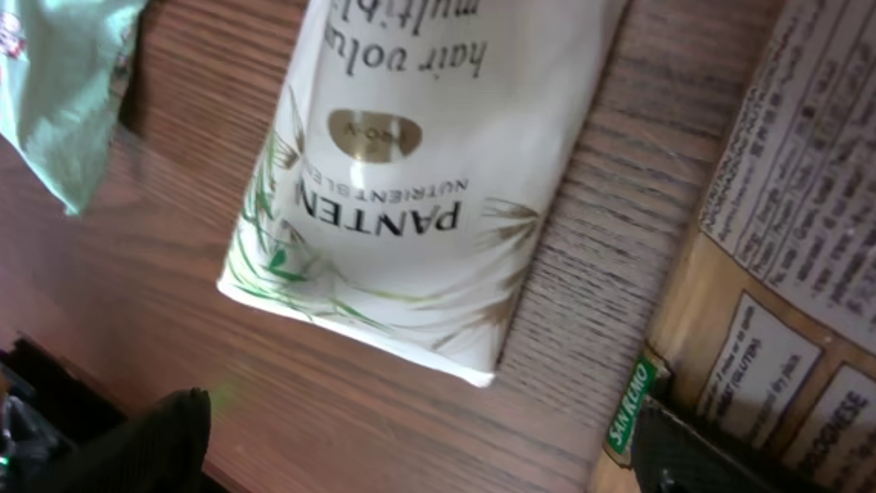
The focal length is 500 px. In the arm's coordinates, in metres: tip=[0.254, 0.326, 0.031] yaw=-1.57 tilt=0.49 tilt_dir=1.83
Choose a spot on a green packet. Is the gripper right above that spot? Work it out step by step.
Green packet: pixel (35, 40)
Going straight down, the gripper lands at: (462, 348)
Offset right in the image ≈ -0.106 m
Offset up in the image ≈ 0.059 m
Image right, in the arm's axes = (cos(yaw), sin(yaw)) = (cos(-1.57), sin(-1.57)) = (0.001, -1.000)
Image up, in the arm's axes = (-sin(yaw), cos(yaw)) = (1.000, 0.001)
Move = offset right × image right + offset up × image up = -0.106 × (0.001, -1.000) + 0.059 × (1.000, 0.001) = (0.059, 0.106) m
Goal = tip + move = (0.254, 0.326) + (0.059, 0.106) = (0.313, 0.432) m
Length of the move = √(0.059² + 0.106²) = 0.121 m
Lined up (within 0.02 m)? 0.121 ≥ 0.02, so no
